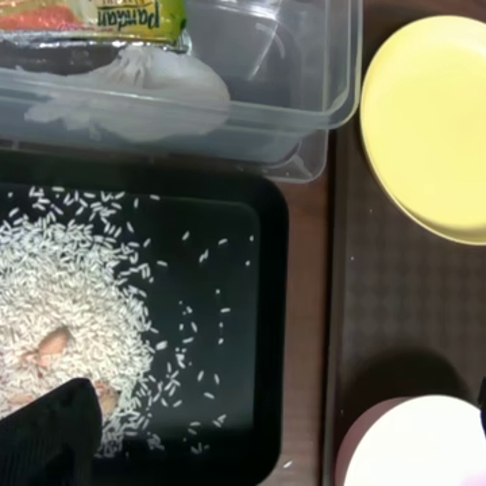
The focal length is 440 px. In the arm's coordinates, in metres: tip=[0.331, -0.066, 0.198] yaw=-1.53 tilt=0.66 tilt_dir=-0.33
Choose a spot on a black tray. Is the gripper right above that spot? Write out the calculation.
Black tray: at (227, 207)
Going straight down, the gripper lands at: (201, 339)
Gap right in the picture ≈ 0.015 m
Gap up in the picture ≈ 0.090 m
Picture right, in the arm's axes = (cos(yaw), sin(yaw)) = (cos(-1.53), sin(-1.53)) = (0.041, -0.999)
Picture up, in the arm's axes = (-sin(yaw), cos(yaw)) = (0.999, 0.041)
Move = gap right · picture right + gap up · picture up = 0.015 · (0.041, -0.999) + 0.090 · (0.999, 0.041) = (0.091, -0.011) m
Target = tip + move = (0.331, -0.066) + (0.091, -0.011) = (0.422, -0.077) m
Distance to move = √(0.091² + (-0.011)²) = 0.092 m
Lined up (within 0.02 m)? 0.092 ≥ 0.02, so no
